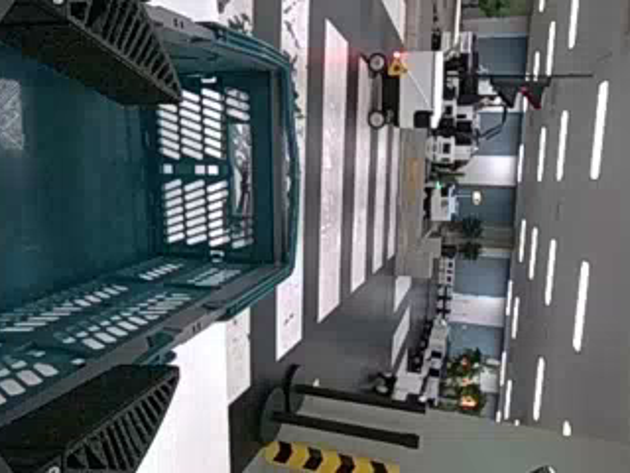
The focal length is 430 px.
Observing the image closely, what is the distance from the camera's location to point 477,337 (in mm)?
13627

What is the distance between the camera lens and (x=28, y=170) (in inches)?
13.14

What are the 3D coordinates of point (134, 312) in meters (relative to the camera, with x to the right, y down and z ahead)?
(-0.127, 0.054, 0.312)

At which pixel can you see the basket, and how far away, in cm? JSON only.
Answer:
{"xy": [75, 178], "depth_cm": 37.2}

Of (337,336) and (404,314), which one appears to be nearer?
(337,336)

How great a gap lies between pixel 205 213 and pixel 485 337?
14638mm

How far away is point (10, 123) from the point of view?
0.320 m

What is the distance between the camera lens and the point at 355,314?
4.452 m

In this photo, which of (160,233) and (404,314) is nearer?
(160,233)

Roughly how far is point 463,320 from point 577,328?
329.46 inches

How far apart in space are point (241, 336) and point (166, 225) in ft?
5.993

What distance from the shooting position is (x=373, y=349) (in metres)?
5.408

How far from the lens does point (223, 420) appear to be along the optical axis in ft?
2.043

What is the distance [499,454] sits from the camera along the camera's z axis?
2.485 m

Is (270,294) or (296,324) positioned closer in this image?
(270,294)

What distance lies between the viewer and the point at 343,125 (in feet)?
11.781

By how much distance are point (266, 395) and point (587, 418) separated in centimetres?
465.3

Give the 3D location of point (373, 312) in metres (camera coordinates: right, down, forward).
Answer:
(0.722, 0.935, 5.236)
